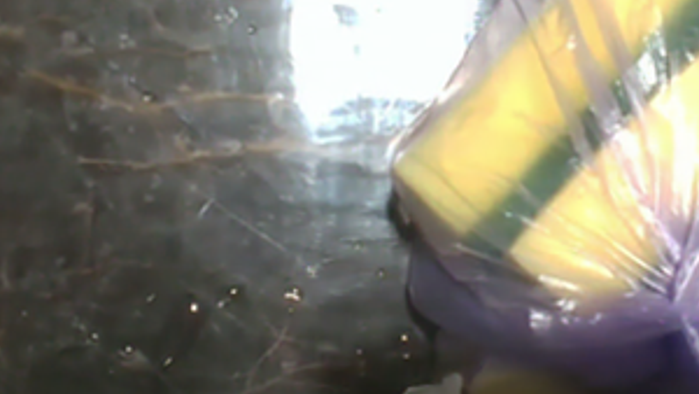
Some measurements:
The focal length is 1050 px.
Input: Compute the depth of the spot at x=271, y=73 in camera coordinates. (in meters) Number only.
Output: 0.306
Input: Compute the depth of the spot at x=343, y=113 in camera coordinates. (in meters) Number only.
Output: 0.306
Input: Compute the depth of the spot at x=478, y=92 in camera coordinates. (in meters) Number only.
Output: 0.233
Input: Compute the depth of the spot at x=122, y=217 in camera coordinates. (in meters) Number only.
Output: 0.308
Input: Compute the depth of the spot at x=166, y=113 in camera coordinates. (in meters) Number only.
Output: 0.307
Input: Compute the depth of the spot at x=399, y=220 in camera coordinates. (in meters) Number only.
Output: 0.306
